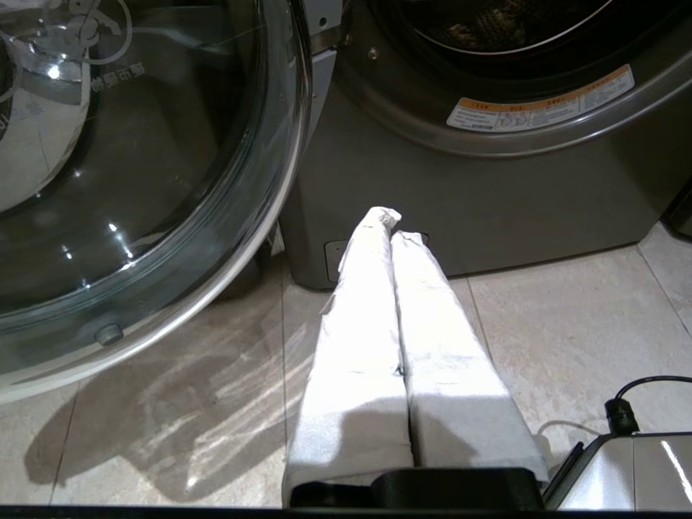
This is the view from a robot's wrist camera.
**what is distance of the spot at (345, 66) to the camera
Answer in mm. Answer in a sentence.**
The spot at (345, 66) sits 501 mm from the camera.

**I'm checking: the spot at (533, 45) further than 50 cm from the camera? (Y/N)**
Y

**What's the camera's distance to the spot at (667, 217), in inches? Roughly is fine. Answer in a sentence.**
From the lens, the spot at (667, 217) is about 34 in away.

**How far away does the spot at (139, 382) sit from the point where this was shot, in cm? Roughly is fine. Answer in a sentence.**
The camera is separated from the spot at (139, 382) by 73 cm.

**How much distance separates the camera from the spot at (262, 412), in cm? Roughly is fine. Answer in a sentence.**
Along the camera's viewing axis, the spot at (262, 412) is 69 cm out.

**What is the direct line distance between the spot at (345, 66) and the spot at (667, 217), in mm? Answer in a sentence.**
The spot at (345, 66) and the spot at (667, 217) are 704 mm apart.

